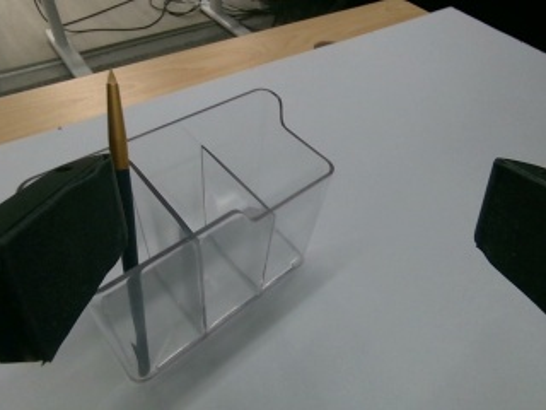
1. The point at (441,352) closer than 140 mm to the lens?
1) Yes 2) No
2
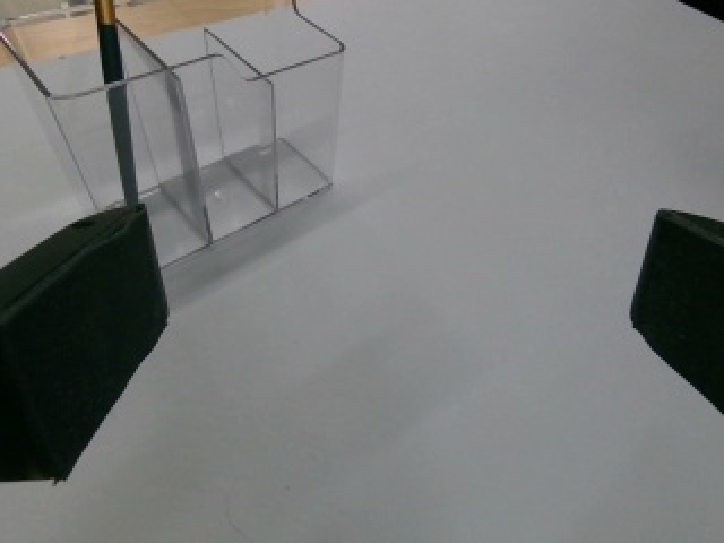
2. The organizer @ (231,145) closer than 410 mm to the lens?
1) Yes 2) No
1
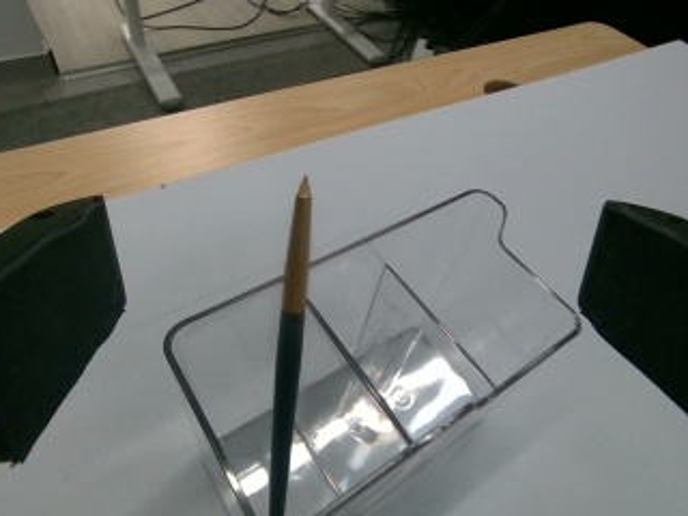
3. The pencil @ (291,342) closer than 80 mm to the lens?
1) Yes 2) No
2
